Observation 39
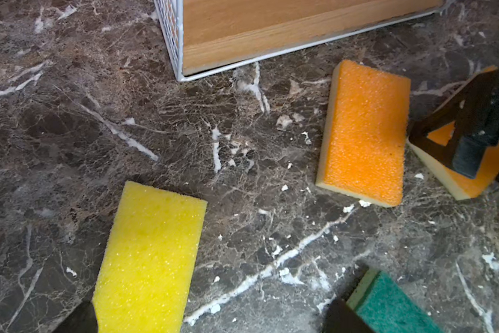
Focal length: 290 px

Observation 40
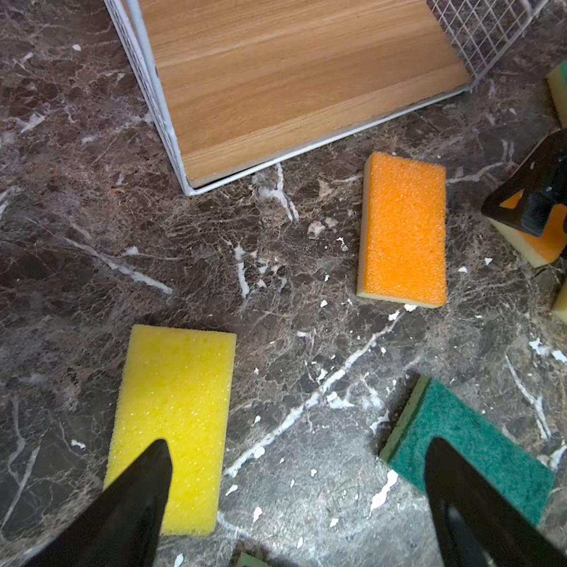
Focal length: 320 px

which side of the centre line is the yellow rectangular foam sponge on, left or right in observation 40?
Left
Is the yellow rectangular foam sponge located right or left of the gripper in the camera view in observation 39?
Left
